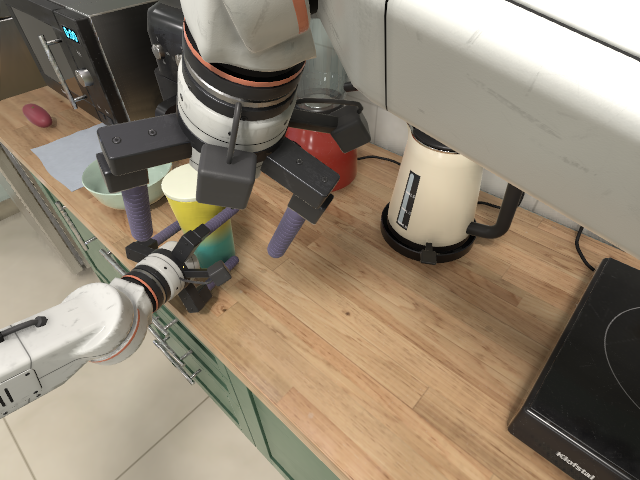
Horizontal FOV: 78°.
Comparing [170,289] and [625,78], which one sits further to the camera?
[170,289]

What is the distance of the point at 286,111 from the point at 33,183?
1717 millimetres

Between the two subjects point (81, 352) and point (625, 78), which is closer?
point (625, 78)

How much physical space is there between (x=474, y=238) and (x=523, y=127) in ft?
2.148

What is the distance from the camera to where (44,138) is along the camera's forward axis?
1.049 meters

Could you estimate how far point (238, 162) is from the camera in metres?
0.227

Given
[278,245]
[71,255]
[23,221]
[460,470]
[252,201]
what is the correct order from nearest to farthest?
[278,245] < [460,470] < [252,201] < [71,255] < [23,221]

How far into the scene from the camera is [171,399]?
57.73 inches

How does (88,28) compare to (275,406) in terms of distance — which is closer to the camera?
(275,406)

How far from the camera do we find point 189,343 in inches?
39.42

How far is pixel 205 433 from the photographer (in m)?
1.378

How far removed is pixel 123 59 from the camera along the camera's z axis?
3.066 feet

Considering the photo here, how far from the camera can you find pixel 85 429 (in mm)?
1395

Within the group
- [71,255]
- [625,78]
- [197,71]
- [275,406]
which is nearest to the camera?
[625,78]

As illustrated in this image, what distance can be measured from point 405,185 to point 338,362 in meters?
0.307

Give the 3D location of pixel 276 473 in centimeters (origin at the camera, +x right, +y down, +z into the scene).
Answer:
(-14.2, 76.1, 128.6)

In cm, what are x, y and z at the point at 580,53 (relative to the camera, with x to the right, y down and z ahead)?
(5.7, -4.1, 8.6)

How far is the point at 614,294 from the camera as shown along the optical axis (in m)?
0.574

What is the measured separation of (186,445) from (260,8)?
4.953 ft

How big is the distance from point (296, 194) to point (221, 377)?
2.636 ft

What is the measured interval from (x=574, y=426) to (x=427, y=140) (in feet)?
1.344

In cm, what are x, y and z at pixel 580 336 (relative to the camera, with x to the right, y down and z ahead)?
(34.7, 12.9, 52.6)

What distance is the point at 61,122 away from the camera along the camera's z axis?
111.1 cm
